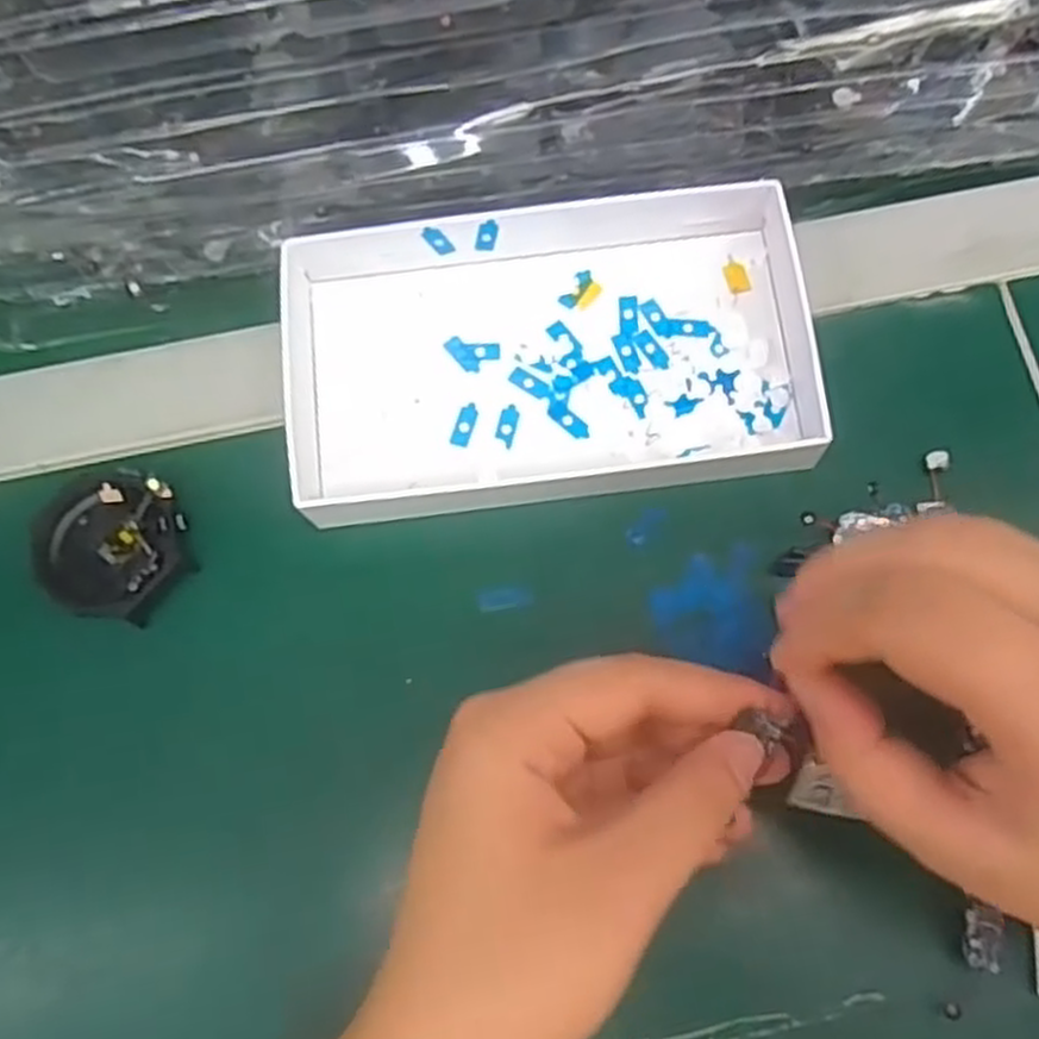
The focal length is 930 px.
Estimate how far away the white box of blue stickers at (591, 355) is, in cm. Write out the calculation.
Edge pixels: (282, 387), (812, 320)
Physical size ≈ 18.5 cm
Size in the image = √((812 − 282)² + (387 − 320)²) = 534 px
Distance from the camera = focal length × physical size ÷ size in the image = 930 × 18.5 ÷ 534 = 32.2 cm
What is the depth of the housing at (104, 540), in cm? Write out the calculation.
Edge pixels: (31, 558), (196, 558)
Physical size ≈ 5.6 cm
Size in the image = 196 − 31 = 165 px
Distance from the camera = focal length × physical size ÷ size in the image = 930 × 5.6 ÷ 165 = 31.6 cm
